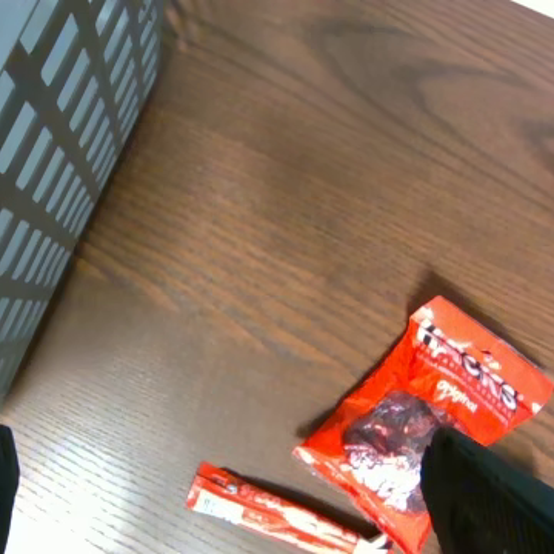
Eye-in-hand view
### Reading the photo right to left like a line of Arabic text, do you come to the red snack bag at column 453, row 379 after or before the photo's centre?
before

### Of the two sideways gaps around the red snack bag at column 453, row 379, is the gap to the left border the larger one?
yes

